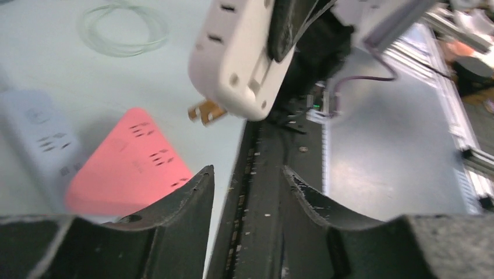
Query: left or right of the jaws: the adaptor at (134, 171)
Result: Left
Query: How much approach distance remains between the fingertips and the adaptor at (134, 171)? Answer in centimeters.
Result: 5.9cm
